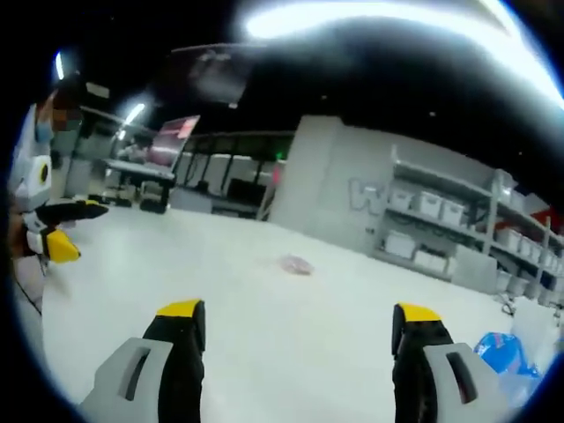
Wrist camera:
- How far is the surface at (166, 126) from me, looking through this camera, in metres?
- The depth is 0.667 metres.
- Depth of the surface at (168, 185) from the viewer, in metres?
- 0.700 metres.
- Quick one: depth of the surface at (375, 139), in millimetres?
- Approximately 2740 millimetres.
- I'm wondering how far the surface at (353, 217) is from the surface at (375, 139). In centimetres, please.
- About 139.2 centimetres apart.
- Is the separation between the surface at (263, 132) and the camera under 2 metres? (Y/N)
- N
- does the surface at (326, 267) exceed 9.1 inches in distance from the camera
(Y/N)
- Y
